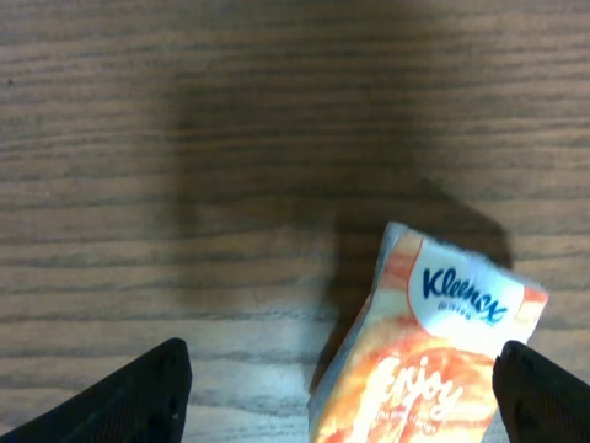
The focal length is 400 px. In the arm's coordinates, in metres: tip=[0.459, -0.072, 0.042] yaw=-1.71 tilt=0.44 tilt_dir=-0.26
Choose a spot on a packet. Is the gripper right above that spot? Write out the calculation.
Packet: at (403, 393)
Spot straight below the gripper: (330, 313)
Error right in the picture ≈ 0.020 m
Error up in the picture ≈ -0.014 m
Picture right, in the arm's axes = (cos(yaw), sin(yaw)) = (cos(-1.71), sin(-1.71)) = (-0.139, -0.990)
Picture up, in the arm's axes = (-sin(yaw), cos(yaw)) = (0.990, -0.139)
Move = error right * picture right + error up * picture up = 0.020 * (-0.139, -0.990) + (-0.014) * (0.990, -0.139) = (-0.017, -0.018) m
Goal = tip + move = (0.459, -0.072) + (-0.017, -0.018) = (0.442, -0.090) m
Distance to move = sqrt((-0.017)^2 + (-0.018)^2) = 0.025 m
Lined up (within 0.02 m)? 0.025 >= 0.02, so no
